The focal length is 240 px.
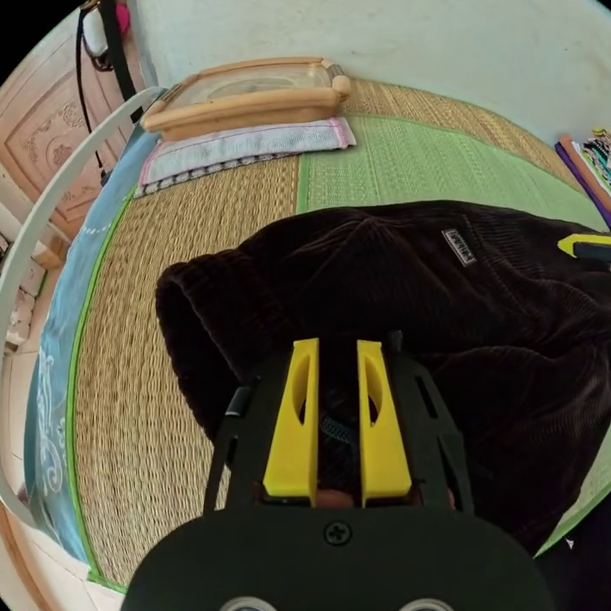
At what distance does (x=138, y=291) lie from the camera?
24.6 cm

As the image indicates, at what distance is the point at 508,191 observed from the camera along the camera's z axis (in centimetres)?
33.0

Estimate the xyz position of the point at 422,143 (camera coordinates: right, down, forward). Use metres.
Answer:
(0.201, -0.311, 0.366)

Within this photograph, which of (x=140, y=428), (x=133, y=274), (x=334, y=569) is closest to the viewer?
(x=334, y=569)

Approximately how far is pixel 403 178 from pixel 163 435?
426 mm

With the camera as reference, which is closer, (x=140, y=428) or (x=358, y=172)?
(x=140, y=428)

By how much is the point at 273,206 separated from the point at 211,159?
14.4 centimetres

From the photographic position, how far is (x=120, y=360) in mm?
213

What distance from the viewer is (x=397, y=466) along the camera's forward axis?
5.7cm

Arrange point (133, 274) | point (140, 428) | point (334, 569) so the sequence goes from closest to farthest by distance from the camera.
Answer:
point (334, 569)
point (140, 428)
point (133, 274)

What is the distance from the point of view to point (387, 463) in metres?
0.058

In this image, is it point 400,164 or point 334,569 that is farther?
point 400,164

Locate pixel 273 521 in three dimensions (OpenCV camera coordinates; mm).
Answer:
(-9, 50, 42)

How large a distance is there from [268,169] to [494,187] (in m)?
0.383

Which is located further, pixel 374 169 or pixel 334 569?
pixel 374 169

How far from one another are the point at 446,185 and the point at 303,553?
43.0cm

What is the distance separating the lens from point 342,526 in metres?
0.040

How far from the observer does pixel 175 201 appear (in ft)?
0.997

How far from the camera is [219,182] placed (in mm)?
316

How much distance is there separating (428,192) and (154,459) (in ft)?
1.495

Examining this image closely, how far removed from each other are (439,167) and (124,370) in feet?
1.693

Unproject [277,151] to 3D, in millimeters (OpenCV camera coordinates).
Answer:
(-45, -223, 320)

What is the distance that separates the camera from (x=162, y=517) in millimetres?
145
